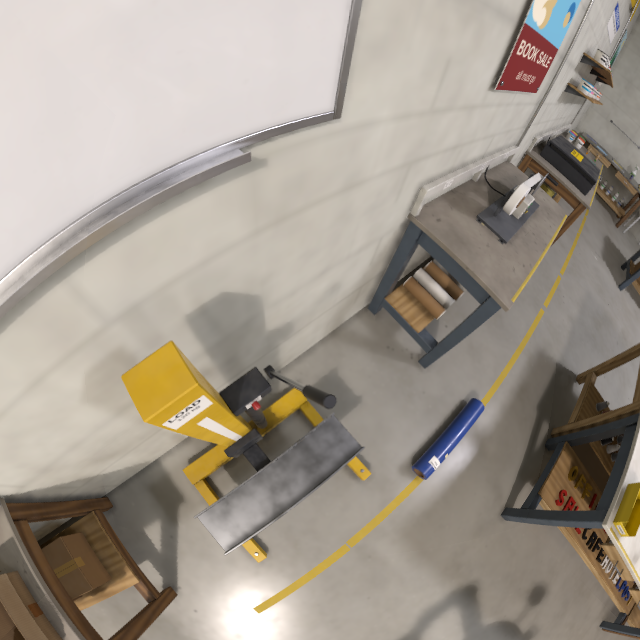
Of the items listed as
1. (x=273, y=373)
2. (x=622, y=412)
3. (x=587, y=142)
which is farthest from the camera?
(x=587, y=142)

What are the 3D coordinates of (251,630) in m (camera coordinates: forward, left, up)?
(1.027, 0.386, -1.750)

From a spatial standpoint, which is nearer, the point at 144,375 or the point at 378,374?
the point at 144,375

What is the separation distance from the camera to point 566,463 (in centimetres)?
139.5

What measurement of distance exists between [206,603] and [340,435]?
4.295 ft

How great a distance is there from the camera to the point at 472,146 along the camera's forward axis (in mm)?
1126

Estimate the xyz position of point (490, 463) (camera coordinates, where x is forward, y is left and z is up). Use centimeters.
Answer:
(161.2, -111.7, -94.0)

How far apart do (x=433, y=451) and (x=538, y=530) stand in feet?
3.91

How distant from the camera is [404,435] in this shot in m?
1.66

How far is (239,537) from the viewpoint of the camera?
3.443 ft

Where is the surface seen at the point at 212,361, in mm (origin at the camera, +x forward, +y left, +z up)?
(1042, 389, -150)

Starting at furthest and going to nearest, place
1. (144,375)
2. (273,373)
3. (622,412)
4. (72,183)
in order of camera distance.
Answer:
(622,412), (273,373), (144,375), (72,183)

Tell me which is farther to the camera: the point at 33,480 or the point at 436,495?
the point at 436,495

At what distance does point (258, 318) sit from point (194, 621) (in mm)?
1801

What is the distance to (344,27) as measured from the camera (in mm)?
339

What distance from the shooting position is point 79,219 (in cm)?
32.2

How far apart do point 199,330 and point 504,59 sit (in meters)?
1.44

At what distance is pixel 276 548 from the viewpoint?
1.30 metres

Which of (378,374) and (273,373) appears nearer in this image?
(273,373)

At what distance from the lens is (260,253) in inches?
29.91

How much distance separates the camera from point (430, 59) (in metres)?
0.52

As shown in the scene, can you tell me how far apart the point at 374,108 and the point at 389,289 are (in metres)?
1.21

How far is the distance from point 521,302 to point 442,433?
144.8 cm
